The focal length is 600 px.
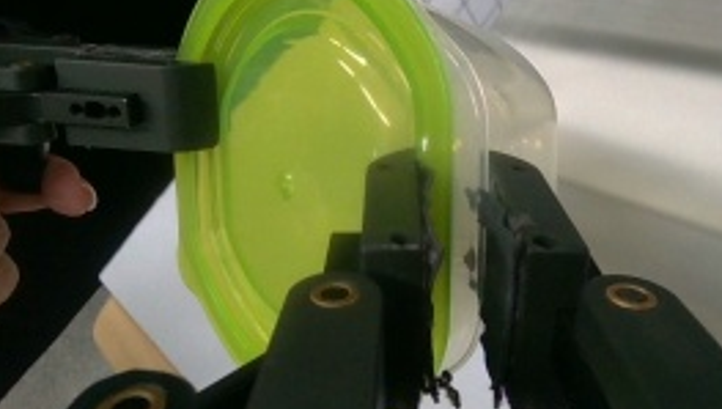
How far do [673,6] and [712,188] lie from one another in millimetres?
128

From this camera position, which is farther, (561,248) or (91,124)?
(91,124)

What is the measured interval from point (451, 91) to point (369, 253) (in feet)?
0.115

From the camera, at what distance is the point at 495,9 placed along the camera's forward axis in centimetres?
43.3

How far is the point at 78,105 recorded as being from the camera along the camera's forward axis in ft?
0.498

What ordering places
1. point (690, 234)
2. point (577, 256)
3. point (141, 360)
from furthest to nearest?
point (141, 360) > point (690, 234) > point (577, 256)

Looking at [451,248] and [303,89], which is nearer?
[451,248]

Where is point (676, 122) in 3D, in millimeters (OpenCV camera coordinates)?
(168, -44, 306)

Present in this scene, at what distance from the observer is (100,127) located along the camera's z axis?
0.154 m

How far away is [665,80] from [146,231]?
43.3 cm

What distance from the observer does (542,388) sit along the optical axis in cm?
7.9

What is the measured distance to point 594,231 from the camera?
315mm

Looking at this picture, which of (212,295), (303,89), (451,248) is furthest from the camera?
(212,295)

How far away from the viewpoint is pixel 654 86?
324mm

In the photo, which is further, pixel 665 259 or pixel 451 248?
pixel 665 259

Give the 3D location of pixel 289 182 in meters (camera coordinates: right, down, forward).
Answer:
(-0.016, -0.005, 0.140)

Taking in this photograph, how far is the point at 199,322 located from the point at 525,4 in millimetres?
330

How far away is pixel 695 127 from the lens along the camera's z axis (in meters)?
0.299

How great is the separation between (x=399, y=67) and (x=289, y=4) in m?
0.037

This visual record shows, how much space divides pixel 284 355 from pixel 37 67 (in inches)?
4.93

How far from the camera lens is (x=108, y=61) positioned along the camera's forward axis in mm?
152

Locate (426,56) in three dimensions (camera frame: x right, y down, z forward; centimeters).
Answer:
(1.1, -2.4, 9.7)

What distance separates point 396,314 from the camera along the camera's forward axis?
7.7cm
